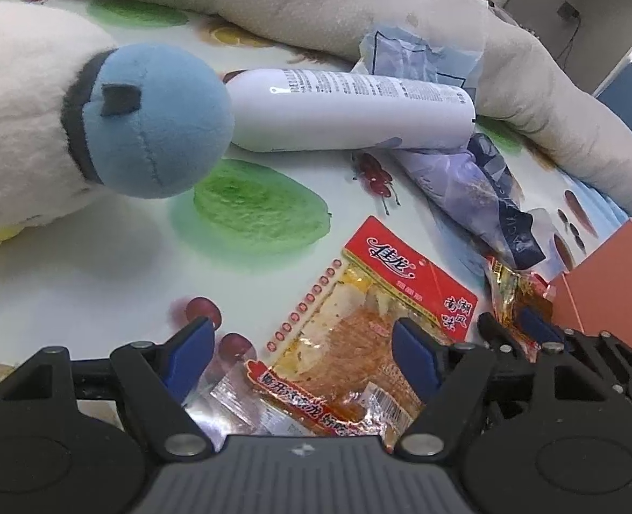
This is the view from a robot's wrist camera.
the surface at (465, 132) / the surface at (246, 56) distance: 21.6 centimeters
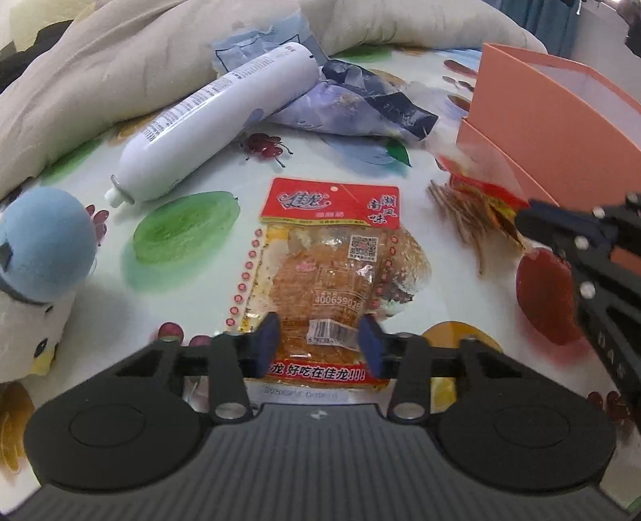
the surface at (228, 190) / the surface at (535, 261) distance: 25.9 centimeters
